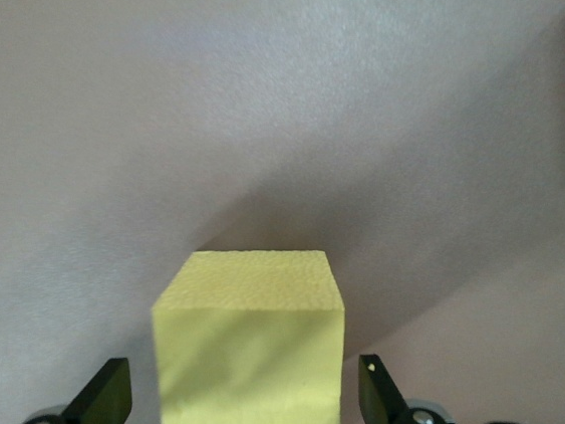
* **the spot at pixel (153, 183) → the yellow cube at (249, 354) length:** 3 inches
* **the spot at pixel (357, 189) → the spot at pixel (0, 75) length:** 6 inches
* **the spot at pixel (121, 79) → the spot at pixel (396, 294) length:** 6 inches
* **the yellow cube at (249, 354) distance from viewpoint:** 4 inches
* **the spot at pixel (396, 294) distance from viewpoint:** 7 inches
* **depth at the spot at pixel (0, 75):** 6 inches
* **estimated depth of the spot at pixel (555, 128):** 6 inches
